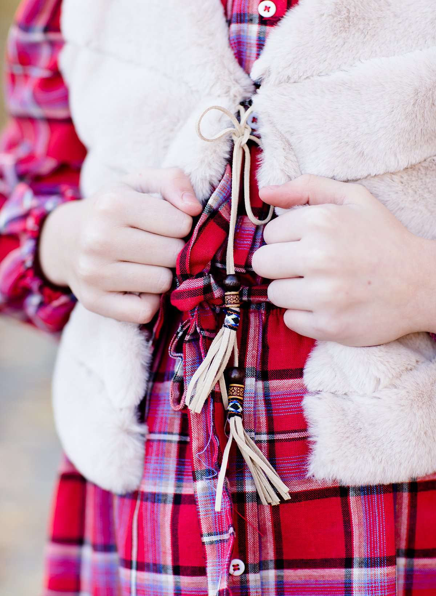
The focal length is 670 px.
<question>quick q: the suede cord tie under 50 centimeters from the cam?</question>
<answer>Yes.</answer>
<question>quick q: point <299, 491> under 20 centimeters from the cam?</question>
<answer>No.</answer>
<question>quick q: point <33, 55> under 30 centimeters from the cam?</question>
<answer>No.</answer>
